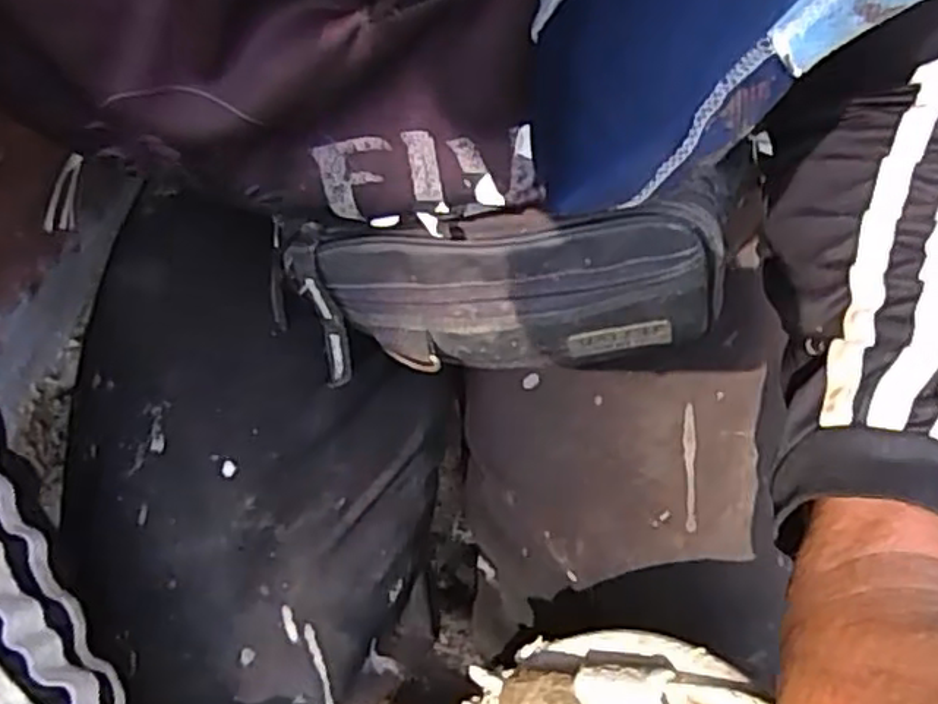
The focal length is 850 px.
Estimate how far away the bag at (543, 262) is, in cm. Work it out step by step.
Edges: (274, 314), (750, 235)
Actual size ~ 20.6 cm
Size in pixels = sqrt((750 - 274)**2 + (314 - 235)**2) = 483 px
Depth = focal length * actual size / size in pixels = 850 * 20.6 / 483 = 36.3 cm
